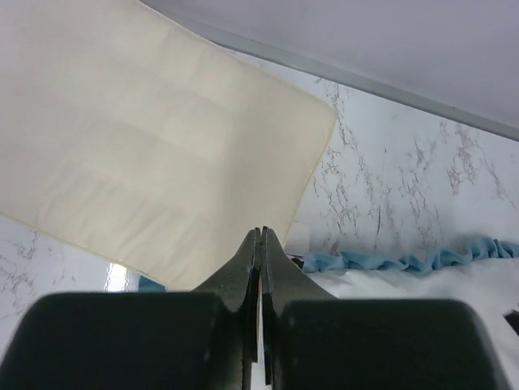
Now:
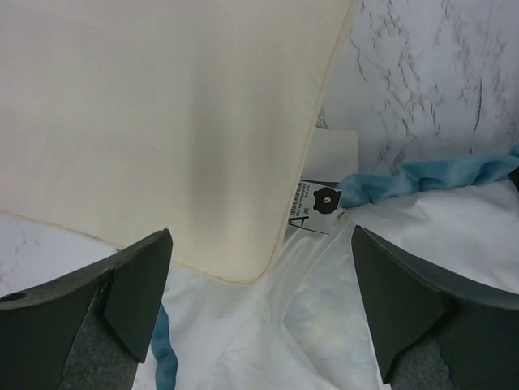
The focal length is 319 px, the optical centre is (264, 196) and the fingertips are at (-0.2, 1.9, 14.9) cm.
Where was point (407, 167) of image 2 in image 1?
[342, 253]
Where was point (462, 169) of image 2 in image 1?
[373, 261]
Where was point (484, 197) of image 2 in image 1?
[383, 277]
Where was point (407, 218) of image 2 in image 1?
[340, 281]
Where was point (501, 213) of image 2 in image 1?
[391, 287]
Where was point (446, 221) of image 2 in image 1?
[362, 287]
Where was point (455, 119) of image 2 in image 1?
[366, 226]
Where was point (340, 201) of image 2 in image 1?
[303, 267]
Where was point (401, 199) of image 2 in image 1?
[336, 271]
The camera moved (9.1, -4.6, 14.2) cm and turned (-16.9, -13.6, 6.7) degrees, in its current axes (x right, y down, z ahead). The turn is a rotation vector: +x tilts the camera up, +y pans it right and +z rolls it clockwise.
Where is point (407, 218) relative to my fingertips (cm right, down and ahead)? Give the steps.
Same point in image 1: (340, 281)
Lens distortion: small
With the camera's turn undone = (340, 281) rotated by (16.9, 13.6, -6.7) degrees = (428, 173)
Disparity in y = 173 - 218 = -45 px
Pixels from centre = 173 - 196 = -23 px
Depth = (focal length × move down - pixels from centre × move ahead) / disparity = (319 × (-4.6) - (-23) × 14.2) / (-45) = (-1467.4 - (-326.6)) / (-45) = -1140.8 / (-45) = 25.4 cm
Right of the camera ≈ 11.5 cm
Down from the camera ≈ 1.8 cm
From the fingertips = (right, down, depth) - fingertips = (11.5, 1.8, 25.4) - (-0.2, 1.9, 14.9) = (11.7, -0.1, 10.5) cm
If I closed now, would that point be between the fingertips? no
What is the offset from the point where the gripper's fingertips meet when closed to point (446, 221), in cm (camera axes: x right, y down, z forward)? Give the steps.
Same point in image 1: (362, 287)
Lens distortion: small
With the camera's turn undone = (362, 287) rotated by (16.9, 13.6, -6.7) degrees = (454, 177)
Disparity in y = 177 - 221 = -44 px
Pixels from centre = 177 - 196 = -19 px
Depth = (focal length × move down - pixels from centre × move ahead) / disparity = (319 × (-4.6) - (-19) × 14.2) / (-44) = (-1467.4 - (-269.8)) / (-44) = -1197.6 / (-44) = 27.2 cm
Right of the camera ≈ 15.7 cm
Down from the camera ≈ 2.2 cm
From the fingertips = (right, down, depth) - fingertips = (15.7, 2.2, 27.2) - (-0.2, 1.9, 14.9) = (15.9, 0.3, 12.3) cm
If I closed now, would that point be between the fingertips? no
